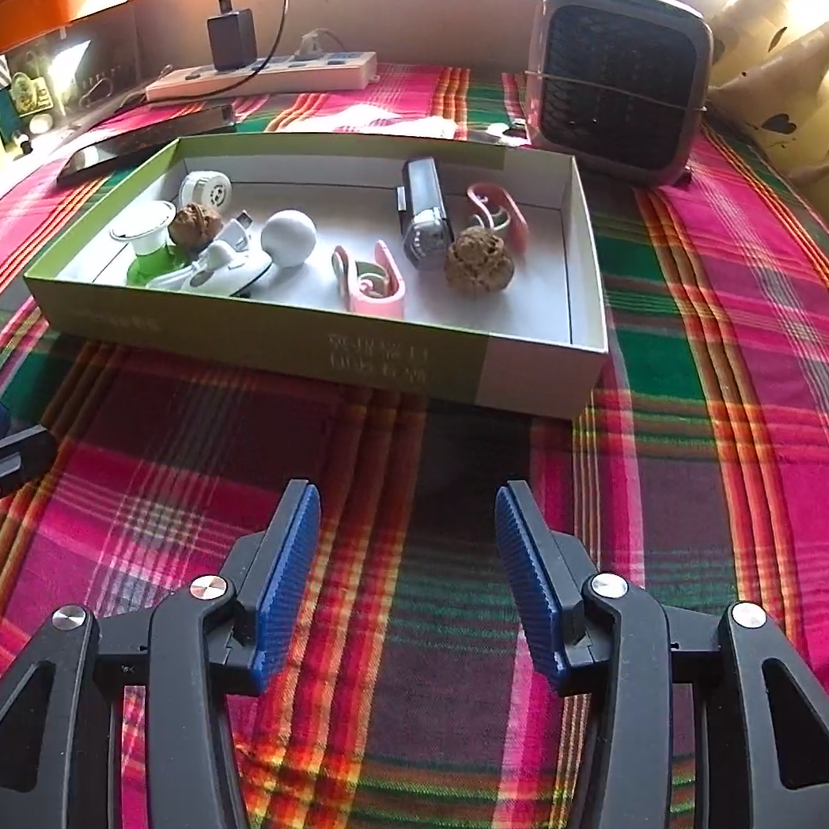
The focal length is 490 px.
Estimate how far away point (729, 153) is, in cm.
37.0
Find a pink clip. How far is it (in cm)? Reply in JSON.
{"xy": [501, 217], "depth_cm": 22.8}
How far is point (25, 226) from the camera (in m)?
0.279
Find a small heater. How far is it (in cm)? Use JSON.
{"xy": [619, 56], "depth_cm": 22.8}
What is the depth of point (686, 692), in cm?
10.2
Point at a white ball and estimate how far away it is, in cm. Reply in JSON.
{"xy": [289, 234], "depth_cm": 20.8}
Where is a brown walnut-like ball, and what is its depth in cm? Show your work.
Location: (478, 263)
Edge pixels: (445, 261), (512, 261)
Size in pixels = 512 - 445 = 67 px
Real size: about 2.7 cm
Distance from the camera = focal length * real size / size in pixels = 490 * 2.7 / 67 = 19.7 cm
